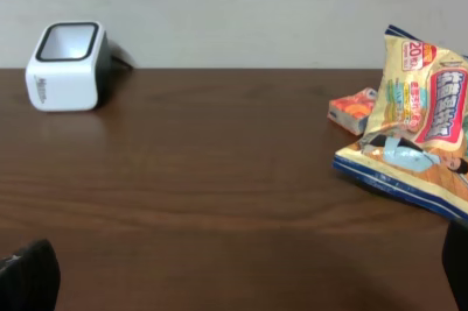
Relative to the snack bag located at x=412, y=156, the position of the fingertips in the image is lower.
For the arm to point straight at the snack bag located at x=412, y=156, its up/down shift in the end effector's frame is 9 cm down.
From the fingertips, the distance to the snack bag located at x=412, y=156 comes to 27 cm.
